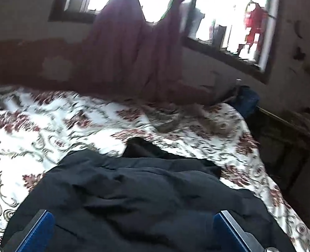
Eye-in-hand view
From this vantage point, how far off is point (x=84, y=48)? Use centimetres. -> about 107.1 cm
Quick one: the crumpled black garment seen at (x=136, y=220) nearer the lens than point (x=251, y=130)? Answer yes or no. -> yes
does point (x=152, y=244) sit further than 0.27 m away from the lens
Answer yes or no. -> no
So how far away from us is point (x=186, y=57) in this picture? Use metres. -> about 1.280 m
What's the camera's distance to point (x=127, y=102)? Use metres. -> about 1.064 m
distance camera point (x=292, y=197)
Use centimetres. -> about 163.8 cm
